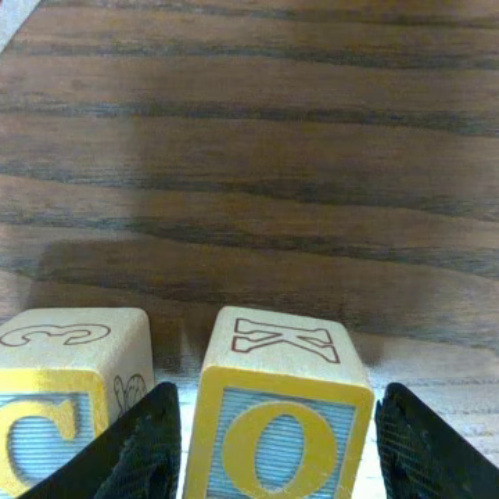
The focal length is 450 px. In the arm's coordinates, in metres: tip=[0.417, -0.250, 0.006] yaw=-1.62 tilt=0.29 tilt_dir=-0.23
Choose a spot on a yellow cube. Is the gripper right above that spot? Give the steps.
Yellow cube: pixel (287, 395)
Spot straight below the gripper: (271, 409)
Gap right in the picture ≈ 0.002 m
Gap up in the picture ≈ 0.013 m
Picture right, in the arm's axes = (cos(yaw), sin(yaw)) = (cos(-1.62), sin(-1.62)) = (-0.049, -0.999)
Picture up, in the arm's axes = (-sin(yaw), cos(yaw)) = (0.999, -0.049)
Move = gap right × picture right + gap up × picture up = 0.002 × (-0.049, -0.999) + 0.013 × (0.999, -0.049) = (0.013, -0.003) m
Goal = tip + move = (0.417, -0.250) + (0.013, -0.003) = (0.430, -0.253) m
Distance to move = √(0.013² + (-0.003)²) = 0.013 m
Lined up (within 0.02 m)? 0.013 < 0.02, so yes
